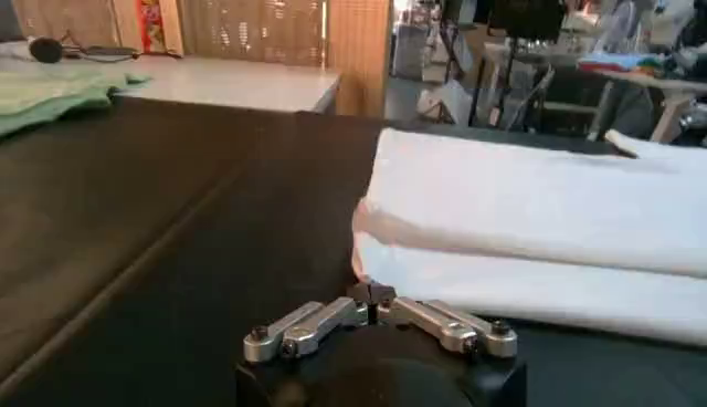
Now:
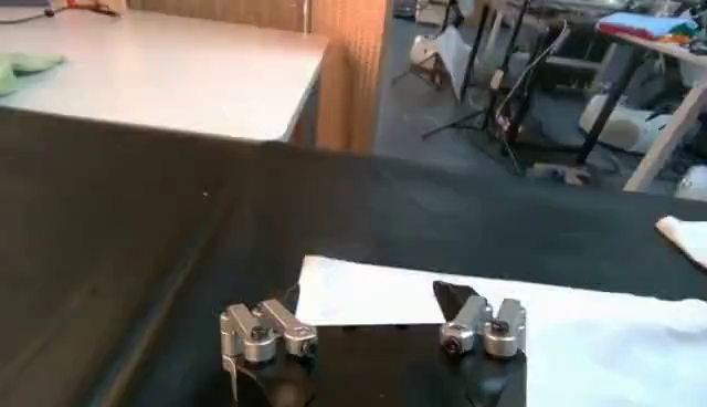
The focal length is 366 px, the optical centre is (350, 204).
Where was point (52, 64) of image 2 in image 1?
[146, 79]
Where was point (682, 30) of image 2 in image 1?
[648, 63]
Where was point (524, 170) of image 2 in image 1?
hidden
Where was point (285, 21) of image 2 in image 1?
[306, 62]
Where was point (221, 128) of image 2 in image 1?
[267, 106]
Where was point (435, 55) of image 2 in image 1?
[440, 104]
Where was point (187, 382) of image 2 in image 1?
[265, 182]
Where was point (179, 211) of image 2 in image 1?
[247, 134]
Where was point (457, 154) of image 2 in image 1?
hidden
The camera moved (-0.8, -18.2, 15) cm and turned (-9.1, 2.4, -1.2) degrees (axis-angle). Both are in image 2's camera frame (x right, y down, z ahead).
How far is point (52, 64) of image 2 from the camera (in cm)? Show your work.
Same point in image 1: (146, 79)
Lens distortion: small
Without the rotation = (146, 79) rotated by (9.1, -2.4, 1.2) degrees = (113, 0)
Shift in y = 0 - 64 = -64 px
Pixels from centre = 0 - 204 = -204 px
Depth = (focal length * move down - pixels from centre * move ahead) / shift = (366 * (-18.2) - (-204) * 15) / (-64) = (-6661.2 - (-3060)) / (-64) = -3601.2 / (-64) = 56.3 cm
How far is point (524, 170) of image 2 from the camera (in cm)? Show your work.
Same point in image 1: hidden, so can't triangulate
Depth by eye: about 217.1 cm
